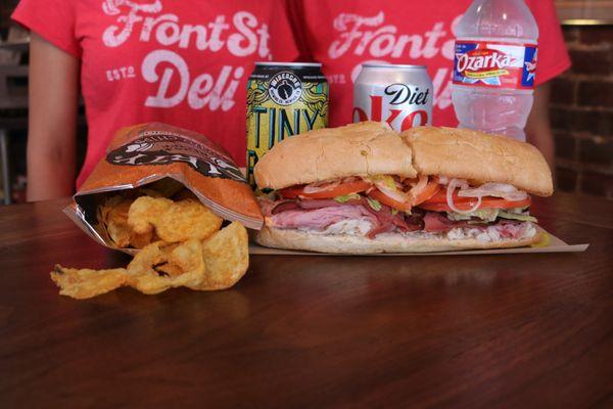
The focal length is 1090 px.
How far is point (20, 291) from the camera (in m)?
0.73
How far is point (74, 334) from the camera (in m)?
0.67
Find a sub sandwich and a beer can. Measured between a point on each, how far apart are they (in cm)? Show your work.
Sub sandwich: pixel (399, 191), depth ≈ 83.1 cm
Beer can: pixel (283, 105), depth ≈ 87.1 cm
Gap in the image plane ≈ 11.3 cm
Depth gap = 87.1 - 83.1 = 4.0 cm
Straight-line distance = √(gap in the image plane² + depth gap²) = √(11.3² + 4.0²) = 12.0 cm
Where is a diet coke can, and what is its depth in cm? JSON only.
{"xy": [393, 95], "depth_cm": 89.6}
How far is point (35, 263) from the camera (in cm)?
79.3
